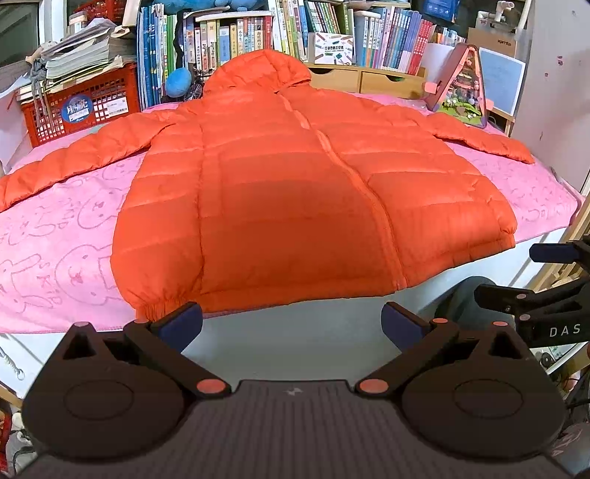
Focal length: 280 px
From the viewpoint of this photo, the spot at <388, 214> is 23.2 cm away.
Looking through the camera, the spot at <314, 210> is about 22.5 cm away.
From the viewpoint of this photo, the spot at <261, 82> is 57.7 cm away.
